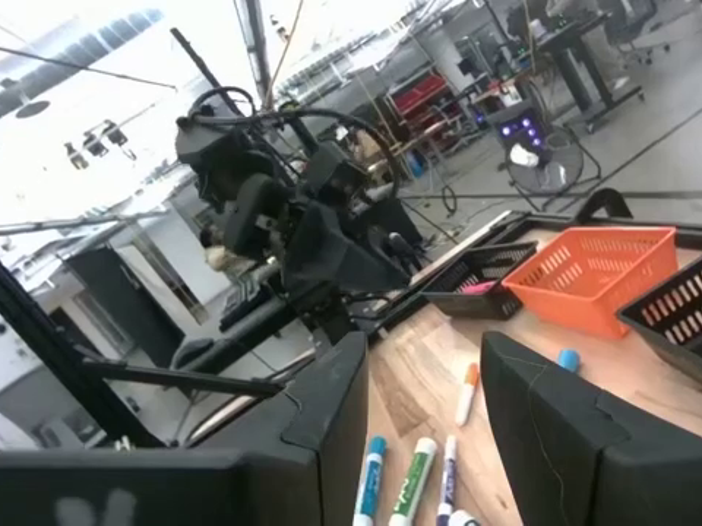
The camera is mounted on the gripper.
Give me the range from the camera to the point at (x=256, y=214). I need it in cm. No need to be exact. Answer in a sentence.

The camera sees the point at (x=256, y=214) at a depth of 36 cm.

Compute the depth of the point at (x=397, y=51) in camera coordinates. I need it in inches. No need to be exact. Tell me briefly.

The point at (x=397, y=51) sits 152 in from the camera.

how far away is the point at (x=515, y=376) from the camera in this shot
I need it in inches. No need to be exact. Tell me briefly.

The depth of the point at (x=515, y=376) is 3 in.

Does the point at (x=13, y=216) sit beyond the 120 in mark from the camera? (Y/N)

Y.

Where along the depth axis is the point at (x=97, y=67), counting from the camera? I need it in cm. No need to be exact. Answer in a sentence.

Seen from the camera, the point at (x=97, y=67) lies at a depth of 380 cm.

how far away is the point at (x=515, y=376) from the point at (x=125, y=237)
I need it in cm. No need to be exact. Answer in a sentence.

In the real scene, the point at (x=125, y=237) and the point at (x=515, y=376) are separated by 435 cm, point to point.

